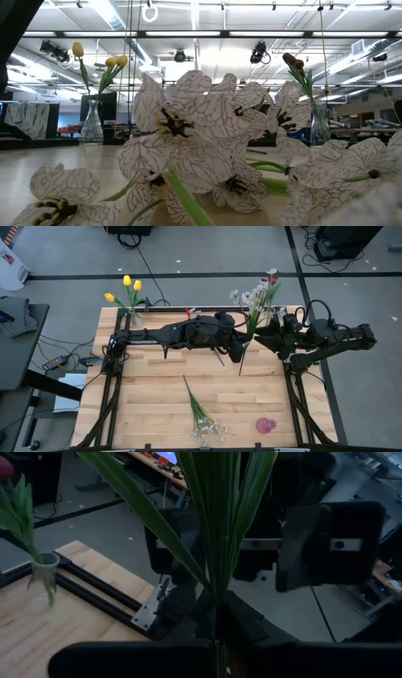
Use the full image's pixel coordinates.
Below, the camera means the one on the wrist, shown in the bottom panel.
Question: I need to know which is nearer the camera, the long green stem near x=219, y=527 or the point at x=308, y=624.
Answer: The long green stem near x=219, y=527

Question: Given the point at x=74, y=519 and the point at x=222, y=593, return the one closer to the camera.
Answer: The point at x=222, y=593

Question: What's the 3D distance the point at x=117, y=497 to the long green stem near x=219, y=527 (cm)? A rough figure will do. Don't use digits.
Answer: Three hundred twenty-three centimetres

